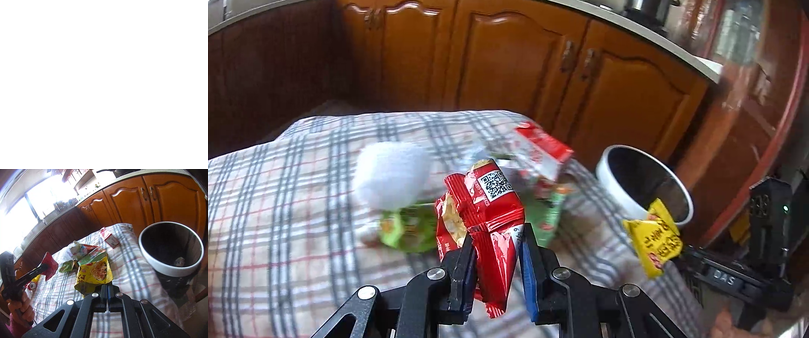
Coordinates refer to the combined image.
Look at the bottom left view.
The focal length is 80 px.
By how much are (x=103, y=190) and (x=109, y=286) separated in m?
0.880

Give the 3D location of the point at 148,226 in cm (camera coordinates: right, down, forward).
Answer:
(14.4, -10.6, 22.3)

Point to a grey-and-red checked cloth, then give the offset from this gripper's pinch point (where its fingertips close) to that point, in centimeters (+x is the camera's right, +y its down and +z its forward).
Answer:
[130, 273], offset (5.3, -0.4, 4.0)

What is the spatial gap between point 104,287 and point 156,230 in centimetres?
25.9

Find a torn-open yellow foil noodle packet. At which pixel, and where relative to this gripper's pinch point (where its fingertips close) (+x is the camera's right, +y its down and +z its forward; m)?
[93,274], offset (-0.017, -0.014, -0.020)

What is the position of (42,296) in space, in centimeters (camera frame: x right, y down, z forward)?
(-28.0, 16.8, 24.3)

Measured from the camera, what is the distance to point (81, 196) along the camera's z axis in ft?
3.707

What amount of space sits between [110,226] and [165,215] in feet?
1.435

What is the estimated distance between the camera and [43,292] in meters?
0.260

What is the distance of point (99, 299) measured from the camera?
0.249ft

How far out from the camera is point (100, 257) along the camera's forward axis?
218 millimetres

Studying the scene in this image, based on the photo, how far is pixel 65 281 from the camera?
0.250 metres

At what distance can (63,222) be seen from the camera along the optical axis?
122.0cm

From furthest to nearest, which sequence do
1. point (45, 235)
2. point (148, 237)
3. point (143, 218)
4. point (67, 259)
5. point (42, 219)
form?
point (42, 219), point (45, 235), point (143, 218), point (67, 259), point (148, 237)

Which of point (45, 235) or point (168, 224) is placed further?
point (45, 235)

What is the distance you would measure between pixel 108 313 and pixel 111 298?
8.2 cm

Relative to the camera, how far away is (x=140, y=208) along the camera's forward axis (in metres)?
0.514

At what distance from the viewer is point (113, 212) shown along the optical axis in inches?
30.10

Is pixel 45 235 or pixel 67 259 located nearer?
pixel 67 259
